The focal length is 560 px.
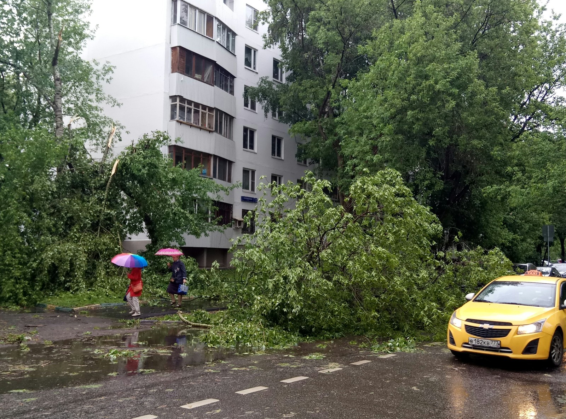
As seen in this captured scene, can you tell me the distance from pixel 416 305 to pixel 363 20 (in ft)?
72.7

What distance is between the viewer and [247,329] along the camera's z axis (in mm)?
11062

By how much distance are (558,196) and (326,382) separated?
22.1 m

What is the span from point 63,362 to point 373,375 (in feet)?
15.5

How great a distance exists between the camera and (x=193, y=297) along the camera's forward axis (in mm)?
19312

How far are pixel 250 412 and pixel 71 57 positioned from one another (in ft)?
96.3

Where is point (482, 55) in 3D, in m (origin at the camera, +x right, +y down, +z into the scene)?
(10.20, -7.90, 28.64)

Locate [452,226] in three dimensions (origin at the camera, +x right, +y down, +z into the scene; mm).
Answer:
(9052, 916, 29859)

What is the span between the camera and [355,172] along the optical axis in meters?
28.3

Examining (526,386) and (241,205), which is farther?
(241,205)

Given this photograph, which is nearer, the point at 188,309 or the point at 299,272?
the point at 299,272

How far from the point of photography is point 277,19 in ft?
110

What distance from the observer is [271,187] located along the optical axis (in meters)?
13.2

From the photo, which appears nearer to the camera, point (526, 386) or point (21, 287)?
point (526, 386)

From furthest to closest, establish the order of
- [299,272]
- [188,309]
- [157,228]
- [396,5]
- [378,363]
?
[396,5] → [157,228] → [188,309] → [299,272] → [378,363]

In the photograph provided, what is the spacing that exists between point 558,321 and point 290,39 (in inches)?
1106

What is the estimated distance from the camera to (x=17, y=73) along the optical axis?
27.9 m

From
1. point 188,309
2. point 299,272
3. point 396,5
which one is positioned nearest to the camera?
point 299,272

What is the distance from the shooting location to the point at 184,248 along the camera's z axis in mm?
33406

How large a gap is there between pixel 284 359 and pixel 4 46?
2477cm

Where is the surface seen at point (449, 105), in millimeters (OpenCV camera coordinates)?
(6749, -4215, 22641)

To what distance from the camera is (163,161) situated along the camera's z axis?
21094 mm

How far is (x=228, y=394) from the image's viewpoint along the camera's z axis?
6617 millimetres
